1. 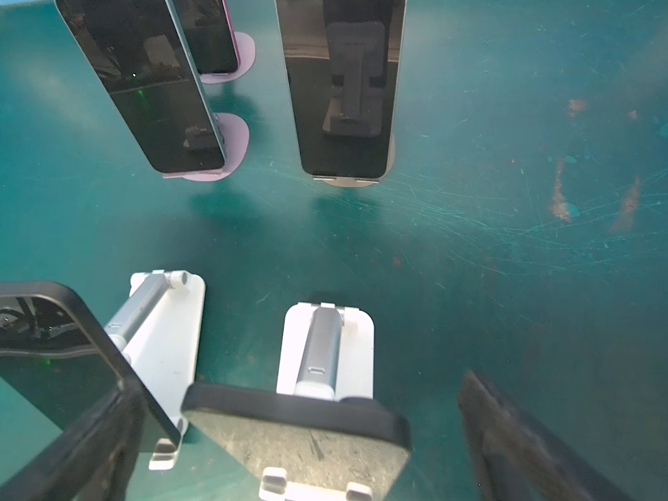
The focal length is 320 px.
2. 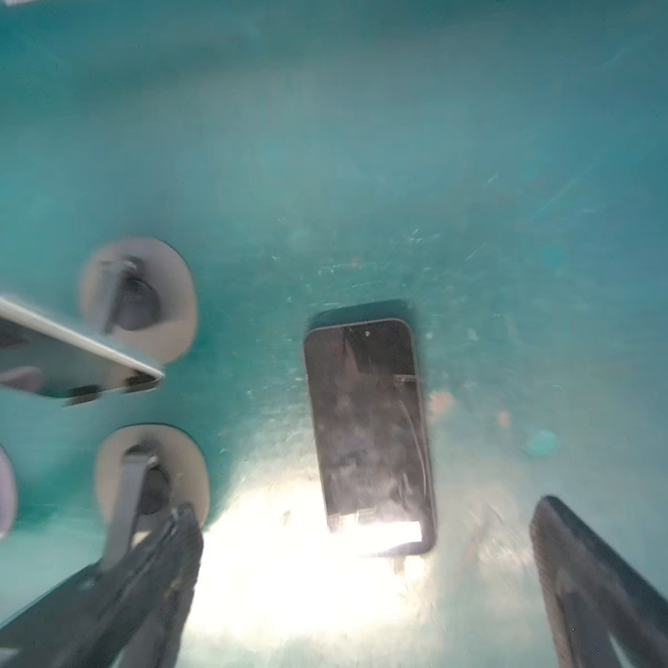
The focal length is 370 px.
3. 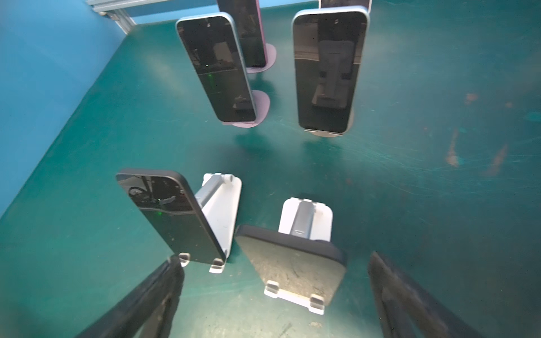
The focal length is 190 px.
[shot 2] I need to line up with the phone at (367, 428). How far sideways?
Around 8 millimeters to the right.
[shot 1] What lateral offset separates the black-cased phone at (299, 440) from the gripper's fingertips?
For the black-cased phone at (299, 440): 2 millimeters to the right.
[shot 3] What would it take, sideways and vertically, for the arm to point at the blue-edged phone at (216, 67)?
About 70 millimeters to the left and 72 millimeters up.
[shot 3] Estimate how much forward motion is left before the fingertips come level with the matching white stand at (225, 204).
164 millimeters forward.
